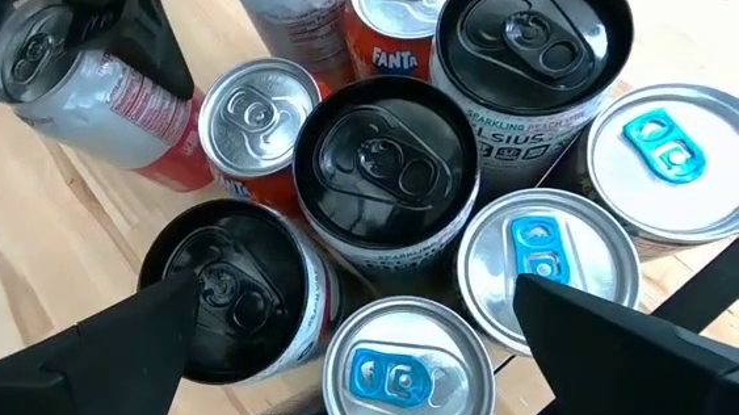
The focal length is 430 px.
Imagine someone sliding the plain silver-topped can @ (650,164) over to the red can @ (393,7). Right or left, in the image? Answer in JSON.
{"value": "left"}
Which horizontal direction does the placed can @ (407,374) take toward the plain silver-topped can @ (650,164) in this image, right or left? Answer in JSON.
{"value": "right"}
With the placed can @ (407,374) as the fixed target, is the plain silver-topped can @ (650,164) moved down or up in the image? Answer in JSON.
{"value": "down"}
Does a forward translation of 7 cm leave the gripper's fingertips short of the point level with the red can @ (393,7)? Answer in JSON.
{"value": true}
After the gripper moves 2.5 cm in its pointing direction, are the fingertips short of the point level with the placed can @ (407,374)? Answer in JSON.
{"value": false}
